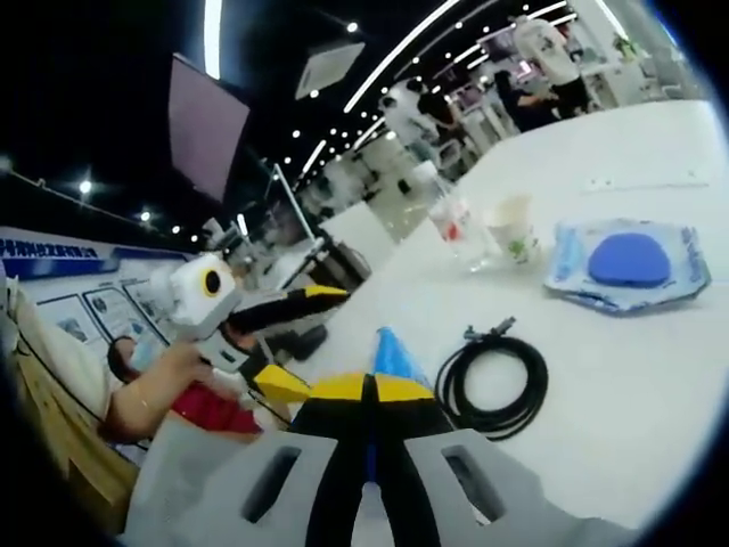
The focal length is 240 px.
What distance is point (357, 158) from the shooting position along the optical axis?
4.57 metres

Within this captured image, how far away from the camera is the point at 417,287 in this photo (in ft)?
1.39

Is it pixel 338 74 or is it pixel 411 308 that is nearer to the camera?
pixel 411 308

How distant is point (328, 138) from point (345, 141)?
0.36m

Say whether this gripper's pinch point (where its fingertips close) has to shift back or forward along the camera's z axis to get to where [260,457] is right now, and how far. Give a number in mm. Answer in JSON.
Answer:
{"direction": "back", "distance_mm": 83}

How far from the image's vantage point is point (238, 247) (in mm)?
3742

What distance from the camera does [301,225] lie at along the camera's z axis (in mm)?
638

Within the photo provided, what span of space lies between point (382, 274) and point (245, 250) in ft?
12.63

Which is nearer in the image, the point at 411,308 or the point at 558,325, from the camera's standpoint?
the point at 558,325

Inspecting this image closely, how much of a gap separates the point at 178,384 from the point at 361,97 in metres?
5.23

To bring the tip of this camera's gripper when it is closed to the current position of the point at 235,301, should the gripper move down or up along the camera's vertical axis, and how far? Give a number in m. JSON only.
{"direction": "up", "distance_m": 0.021}

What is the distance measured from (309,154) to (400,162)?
1.90 metres

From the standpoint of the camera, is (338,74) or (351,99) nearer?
(338,74)

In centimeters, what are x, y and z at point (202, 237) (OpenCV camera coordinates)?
(-305.3, -57.7, 363.3)

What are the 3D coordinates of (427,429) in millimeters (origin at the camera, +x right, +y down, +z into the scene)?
(18, 49, 61)

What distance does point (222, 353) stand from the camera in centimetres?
19.4

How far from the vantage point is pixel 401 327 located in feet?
1.19

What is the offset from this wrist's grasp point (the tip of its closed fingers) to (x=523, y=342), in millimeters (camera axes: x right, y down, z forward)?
(136, 15, 63)

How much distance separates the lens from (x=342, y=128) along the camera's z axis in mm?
4338

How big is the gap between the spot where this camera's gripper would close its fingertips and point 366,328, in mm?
305

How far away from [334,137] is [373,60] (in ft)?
6.05

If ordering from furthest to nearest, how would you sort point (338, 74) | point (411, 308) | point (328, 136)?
point (328, 136) → point (338, 74) → point (411, 308)

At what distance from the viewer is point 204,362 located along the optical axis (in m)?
0.20

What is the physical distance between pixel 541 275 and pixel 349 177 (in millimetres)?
4882

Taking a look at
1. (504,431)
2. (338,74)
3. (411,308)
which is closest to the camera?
(504,431)

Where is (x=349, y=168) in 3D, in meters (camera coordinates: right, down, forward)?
(-0.414, -2.073, 4.652)

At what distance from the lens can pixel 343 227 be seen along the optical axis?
216.6 cm
